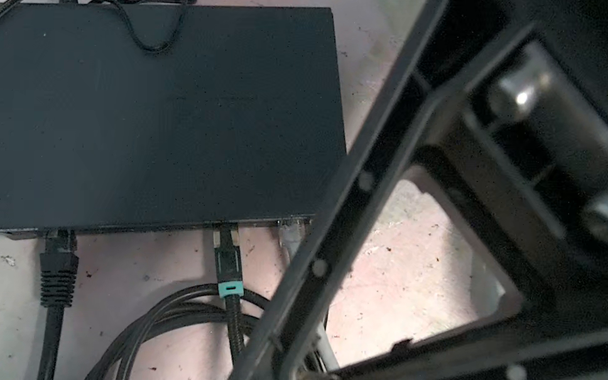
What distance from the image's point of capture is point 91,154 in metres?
0.19

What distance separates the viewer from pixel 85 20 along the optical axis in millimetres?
214

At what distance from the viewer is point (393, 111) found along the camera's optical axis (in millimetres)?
65

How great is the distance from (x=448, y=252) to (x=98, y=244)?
0.18 meters

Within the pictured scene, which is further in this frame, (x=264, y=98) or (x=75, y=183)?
(x=264, y=98)

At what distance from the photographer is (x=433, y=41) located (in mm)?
65

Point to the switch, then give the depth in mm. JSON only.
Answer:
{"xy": [162, 118], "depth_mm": 203}

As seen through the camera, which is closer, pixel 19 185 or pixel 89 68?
pixel 19 185

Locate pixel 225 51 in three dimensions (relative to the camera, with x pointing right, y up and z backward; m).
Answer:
(-0.038, 0.060, -0.219)

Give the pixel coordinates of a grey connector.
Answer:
(291, 231)

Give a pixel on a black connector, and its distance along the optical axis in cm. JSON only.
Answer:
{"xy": [56, 266], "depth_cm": 18.0}

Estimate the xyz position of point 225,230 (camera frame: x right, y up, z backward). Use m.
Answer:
(-0.036, -0.019, -0.193)

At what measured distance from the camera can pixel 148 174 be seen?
0.19 metres

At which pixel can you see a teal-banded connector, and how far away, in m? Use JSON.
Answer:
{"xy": [228, 266], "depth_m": 0.189}

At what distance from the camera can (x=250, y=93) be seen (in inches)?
8.40

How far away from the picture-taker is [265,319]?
0.07 meters

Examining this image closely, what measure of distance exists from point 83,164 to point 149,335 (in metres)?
0.08

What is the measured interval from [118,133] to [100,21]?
0.05m

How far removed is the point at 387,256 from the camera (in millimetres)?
220

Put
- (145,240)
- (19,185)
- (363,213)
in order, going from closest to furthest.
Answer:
1. (363,213)
2. (19,185)
3. (145,240)

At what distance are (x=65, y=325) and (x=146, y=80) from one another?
0.11 metres
